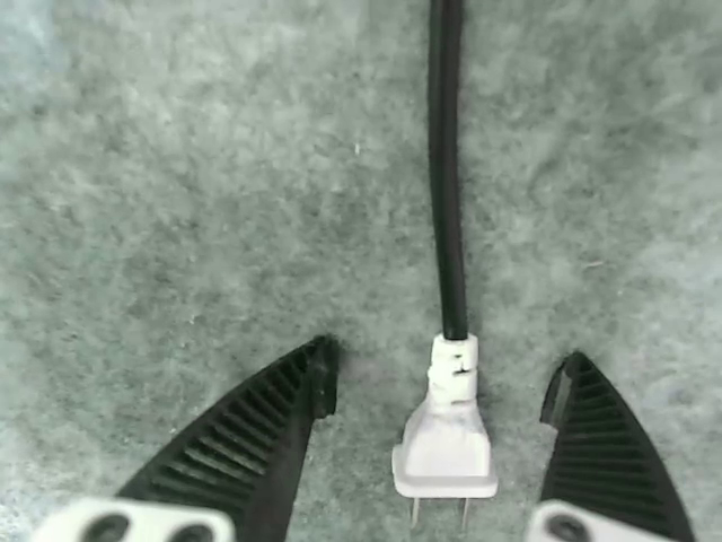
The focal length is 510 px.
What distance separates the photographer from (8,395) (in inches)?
4.95

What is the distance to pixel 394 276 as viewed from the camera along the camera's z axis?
4.28 inches

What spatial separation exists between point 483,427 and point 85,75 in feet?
0.36

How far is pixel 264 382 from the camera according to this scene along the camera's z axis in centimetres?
10.6

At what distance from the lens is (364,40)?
91mm

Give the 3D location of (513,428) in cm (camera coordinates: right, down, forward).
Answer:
(3.4, 3.8, 12.3)

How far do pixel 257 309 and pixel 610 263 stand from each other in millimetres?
76

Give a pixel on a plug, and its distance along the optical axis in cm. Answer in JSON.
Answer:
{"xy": [449, 446], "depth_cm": 11.3}

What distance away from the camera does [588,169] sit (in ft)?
0.32

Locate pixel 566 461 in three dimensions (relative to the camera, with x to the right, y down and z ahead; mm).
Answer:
(34, 33, 90)

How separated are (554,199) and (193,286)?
0.256ft

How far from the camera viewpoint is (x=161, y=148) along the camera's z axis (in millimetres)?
100

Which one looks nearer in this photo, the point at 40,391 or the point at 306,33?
the point at 306,33

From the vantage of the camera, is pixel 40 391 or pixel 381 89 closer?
pixel 381 89

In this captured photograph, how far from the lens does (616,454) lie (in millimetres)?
89

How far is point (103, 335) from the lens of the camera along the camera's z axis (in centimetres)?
11.8

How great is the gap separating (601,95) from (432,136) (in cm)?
3.1
